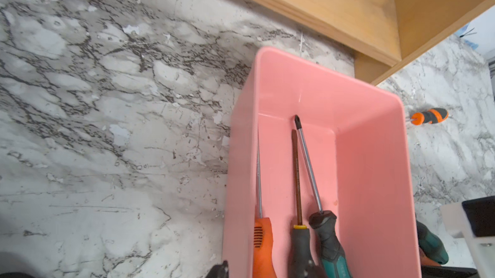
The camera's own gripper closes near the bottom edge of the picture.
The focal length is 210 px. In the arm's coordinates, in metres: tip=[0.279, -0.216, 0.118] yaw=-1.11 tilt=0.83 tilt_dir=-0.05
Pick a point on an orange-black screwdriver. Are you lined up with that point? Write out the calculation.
Orange-black screwdriver: pixel (437, 115)
Going straight down, the gripper lands at: (244, 262)
Error right in the picture: about 0.364 m
Error up in the picture: about 0.168 m
Picture right, in the arm's axes = (cos(yaw), sin(yaw)) = (cos(-1.11), sin(-1.11)) = (0.445, -0.896)
Picture up, in the arm's axes = (-sin(yaw), cos(yaw)) = (0.896, 0.445)
Move = error right * picture right + error up * picture up = 0.364 * (0.445, -0.896) + 0.168 * (0.896, 0.445) = (0.313, -0.251) m
Target = tip + move = (0.279, -0.216) + (0.313, -0.251) = (0.592, -0.467) m
Distance to move = sqrt(0.313^2 + (-0.251)^2) = 0.401 m
Lined up (within 0.02 m)? 0.401 >= 0.02, so no
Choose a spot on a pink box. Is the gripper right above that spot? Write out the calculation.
Pink box: pixel (352, 116)
Going straight down, the gripper lands at: (244, 262)
Error right in the picture: about 0.132 m
Error up in the picture: about 0.114 m
Picture right, in the arm's axes = (cos(yaw), sin(yaw)) = (cos(-1.11), sin(-1.11)) = (0.445, -0.896)
Picture up, in the arm's axes = (-sin(yaw), cos(yaw)) = (0.896, 0.445)
Move = error right * picture right + error up * picture up = 0.132 * (0.445, -0.896) + 0.114 * (0.896, 0.445) = (0.161, -0.068) m
Target = tip + move = (0.279, -0.216) + (0.161, -0.068) = (0.440, -0.284) m
Distance to move = sqrt(0.161^2 + (-0.068)^2) = 0.175 m
Lined up (within 0.02 m)? 0.175 >= 0.02, so no
